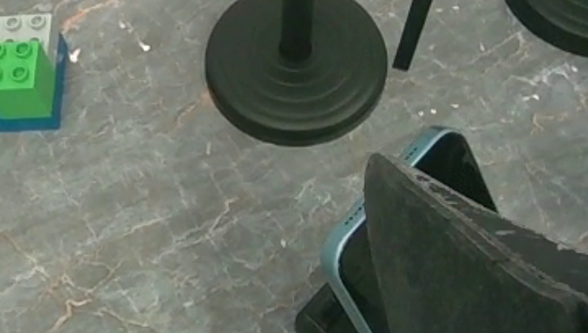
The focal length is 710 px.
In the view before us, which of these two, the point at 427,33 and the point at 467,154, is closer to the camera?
the point at 467,154

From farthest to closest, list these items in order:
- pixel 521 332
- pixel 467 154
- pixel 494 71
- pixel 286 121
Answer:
pixel 494 71 → pixel 286 121 → pixel 467 154 → pixel 521 332

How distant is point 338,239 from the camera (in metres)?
0.238

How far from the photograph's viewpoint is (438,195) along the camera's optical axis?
0.124m

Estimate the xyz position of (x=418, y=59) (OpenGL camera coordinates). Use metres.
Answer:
(0.076, 0.068, -0.456)

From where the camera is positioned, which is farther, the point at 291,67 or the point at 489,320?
the point at 291,67

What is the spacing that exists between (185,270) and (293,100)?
0.385 ft

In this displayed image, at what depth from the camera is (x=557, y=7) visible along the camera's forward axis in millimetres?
455

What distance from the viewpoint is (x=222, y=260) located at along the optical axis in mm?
405

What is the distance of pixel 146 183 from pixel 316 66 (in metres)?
0.125

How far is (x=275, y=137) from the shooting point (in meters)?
0.428

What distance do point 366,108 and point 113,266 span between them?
0.175 metres

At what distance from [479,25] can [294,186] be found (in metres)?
0.161

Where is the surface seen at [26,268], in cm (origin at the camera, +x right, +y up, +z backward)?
(-15.4, -6.0, -39.8)

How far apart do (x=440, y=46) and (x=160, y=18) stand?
181 millimetres

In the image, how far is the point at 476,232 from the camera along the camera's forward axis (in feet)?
0.355

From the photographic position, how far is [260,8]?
17.66 inches

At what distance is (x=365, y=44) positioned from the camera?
0.443m

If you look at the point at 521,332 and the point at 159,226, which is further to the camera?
the point at 159,226

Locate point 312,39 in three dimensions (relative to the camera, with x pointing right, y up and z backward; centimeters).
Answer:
(1.1, 7.8, -44.0)

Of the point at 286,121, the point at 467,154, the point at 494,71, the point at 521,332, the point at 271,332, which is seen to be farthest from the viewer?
the point at 494,71

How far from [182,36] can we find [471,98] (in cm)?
18.4

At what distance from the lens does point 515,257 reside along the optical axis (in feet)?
0.326
